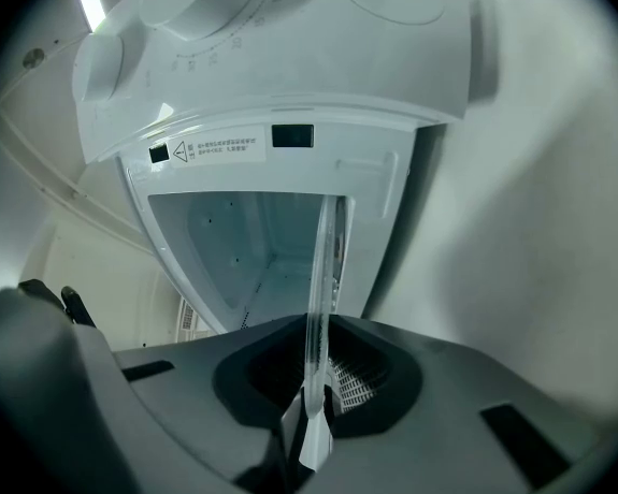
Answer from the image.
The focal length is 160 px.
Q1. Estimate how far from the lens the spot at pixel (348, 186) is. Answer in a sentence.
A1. Its depth is about 0.086 meters.

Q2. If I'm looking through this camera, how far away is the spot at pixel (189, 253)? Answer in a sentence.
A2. I'd say 0.170 meters.

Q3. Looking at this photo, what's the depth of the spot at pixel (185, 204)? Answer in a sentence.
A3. It's 0.157 meters away.

